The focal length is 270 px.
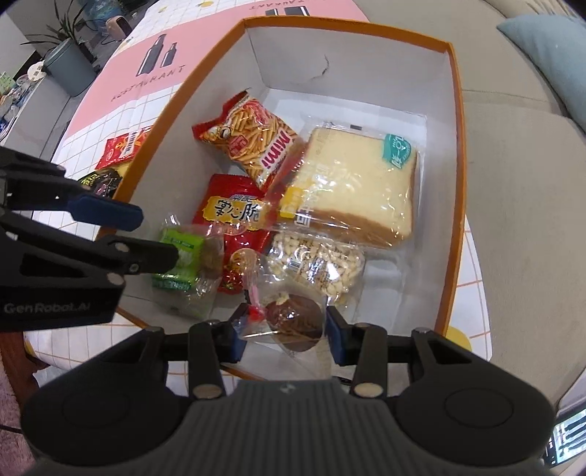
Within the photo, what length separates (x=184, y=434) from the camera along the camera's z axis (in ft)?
0.13

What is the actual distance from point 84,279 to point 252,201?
178mm

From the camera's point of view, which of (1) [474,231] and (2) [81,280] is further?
(1) [474,231]

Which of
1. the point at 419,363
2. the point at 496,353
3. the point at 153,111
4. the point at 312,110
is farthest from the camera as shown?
the point at 153,111

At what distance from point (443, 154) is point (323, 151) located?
102 millimetres

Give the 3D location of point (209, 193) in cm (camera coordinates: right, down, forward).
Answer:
(-7.9, -5.2, 25.9)

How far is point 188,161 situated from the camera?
22.2 cm

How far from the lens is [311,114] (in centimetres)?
29.0

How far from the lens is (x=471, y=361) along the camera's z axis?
0.200 ft

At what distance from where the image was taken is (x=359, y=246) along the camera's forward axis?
0.685ft

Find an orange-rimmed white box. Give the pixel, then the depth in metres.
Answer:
[456, 121], 0.149 metres

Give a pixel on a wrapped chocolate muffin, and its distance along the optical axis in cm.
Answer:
[293,320], 12.3 cm

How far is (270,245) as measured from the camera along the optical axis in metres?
0.23

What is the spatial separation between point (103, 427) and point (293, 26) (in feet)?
1.02

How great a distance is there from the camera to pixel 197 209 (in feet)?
0.83

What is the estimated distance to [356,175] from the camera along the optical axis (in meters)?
0.21

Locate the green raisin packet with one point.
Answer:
(181, 256)

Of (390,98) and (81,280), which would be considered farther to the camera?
(390,98)

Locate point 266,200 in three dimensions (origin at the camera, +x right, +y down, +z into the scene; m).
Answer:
(-0.019, -0.037, 0.215)

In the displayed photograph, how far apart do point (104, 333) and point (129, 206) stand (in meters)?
0.19
